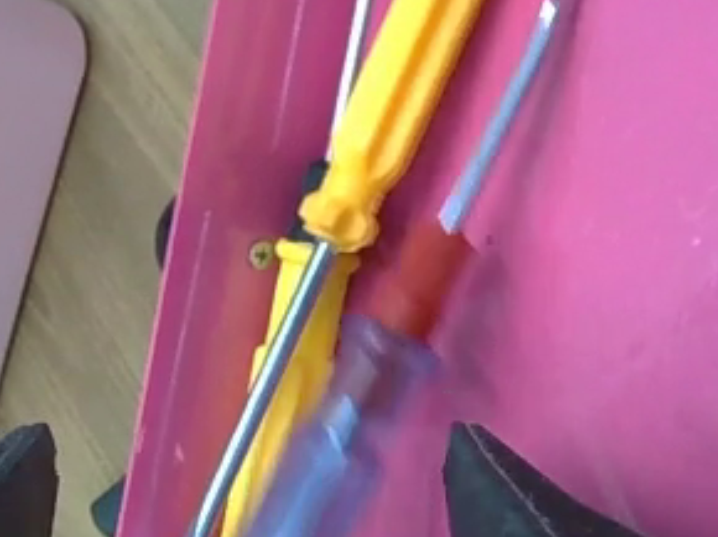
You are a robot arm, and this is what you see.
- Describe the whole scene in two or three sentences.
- Several screwdrivers lie in a bright pink tray or drawer, two with yellow handles and one with a translucent purple-blue handle and a red section near its shaft. Dark gripper fingers show at the bottom of the view. To the left of the pink wall there is a wood-look surface with part of a pale, rounded object on it.
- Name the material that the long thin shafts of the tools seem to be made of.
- Shiny metal, likely steel
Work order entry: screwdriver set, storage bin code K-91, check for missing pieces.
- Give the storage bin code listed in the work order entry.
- K-91
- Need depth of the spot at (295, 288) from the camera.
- 20.5 centimeters.
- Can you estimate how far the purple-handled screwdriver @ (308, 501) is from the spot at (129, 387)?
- 20.6 centimeters.
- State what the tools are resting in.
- A pink tray or drawer
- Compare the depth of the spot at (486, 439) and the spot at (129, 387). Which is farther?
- The spot at (129, 387).
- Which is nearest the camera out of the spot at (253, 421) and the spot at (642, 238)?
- The spot at (642, 238).
